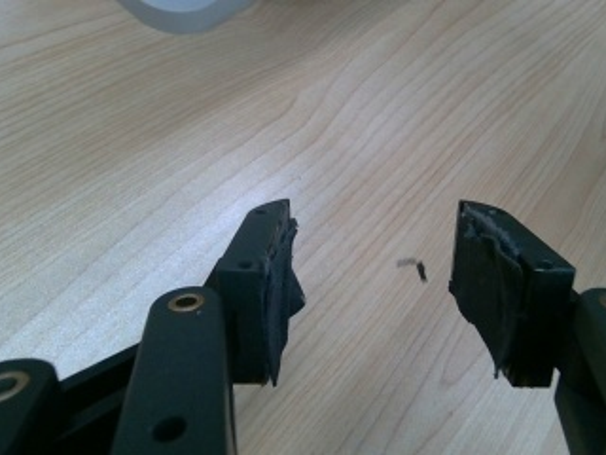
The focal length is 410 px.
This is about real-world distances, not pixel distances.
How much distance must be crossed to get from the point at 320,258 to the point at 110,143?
0.09m

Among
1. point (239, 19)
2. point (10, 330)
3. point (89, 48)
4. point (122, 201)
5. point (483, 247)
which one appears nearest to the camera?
point (483, 247)

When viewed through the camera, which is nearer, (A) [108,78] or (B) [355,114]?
(A) [108,78]

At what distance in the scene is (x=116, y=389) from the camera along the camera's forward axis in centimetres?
7.1

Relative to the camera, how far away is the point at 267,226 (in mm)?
92

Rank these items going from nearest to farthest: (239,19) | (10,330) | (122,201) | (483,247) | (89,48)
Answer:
1. (483,247)
2. (10,330)
3. (122,201)
4. (89,48)
5. (239,19)

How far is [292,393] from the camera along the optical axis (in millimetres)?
144

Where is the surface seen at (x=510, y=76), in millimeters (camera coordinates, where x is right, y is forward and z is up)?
(122, 232, 89)

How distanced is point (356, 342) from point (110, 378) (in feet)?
0.33

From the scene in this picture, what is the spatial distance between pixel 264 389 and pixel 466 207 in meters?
0.09

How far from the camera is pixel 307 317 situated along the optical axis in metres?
0.15

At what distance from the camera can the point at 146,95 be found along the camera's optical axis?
175 mm

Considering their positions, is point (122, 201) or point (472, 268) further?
point (122, 201)

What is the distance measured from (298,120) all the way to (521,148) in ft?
0.40

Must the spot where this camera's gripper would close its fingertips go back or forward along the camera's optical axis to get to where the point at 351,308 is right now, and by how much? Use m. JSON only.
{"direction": "forward", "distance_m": 0.048}

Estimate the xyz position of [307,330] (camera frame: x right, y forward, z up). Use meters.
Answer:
(0.002, 0.153, -0.038)

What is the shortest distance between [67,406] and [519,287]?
7.7 centimetres

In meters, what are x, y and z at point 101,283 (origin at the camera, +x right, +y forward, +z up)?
(-0.068, 0.145, -0.019)

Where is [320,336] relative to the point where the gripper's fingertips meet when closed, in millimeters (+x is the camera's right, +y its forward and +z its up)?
(-11, 41, -33)

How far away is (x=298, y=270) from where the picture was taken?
0.528 ft

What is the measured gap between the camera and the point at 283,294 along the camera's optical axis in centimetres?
9.1

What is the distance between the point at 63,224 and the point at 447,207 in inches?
6.15

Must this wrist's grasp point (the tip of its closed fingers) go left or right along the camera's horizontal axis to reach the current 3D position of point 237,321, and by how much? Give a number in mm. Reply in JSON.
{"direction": "left", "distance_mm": 30}

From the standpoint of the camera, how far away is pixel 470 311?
0.306 feet

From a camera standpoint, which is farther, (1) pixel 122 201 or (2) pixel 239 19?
(2) pixel 239 19

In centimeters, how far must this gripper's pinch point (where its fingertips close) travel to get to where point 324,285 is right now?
5.2

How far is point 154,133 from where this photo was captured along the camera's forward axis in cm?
16.9
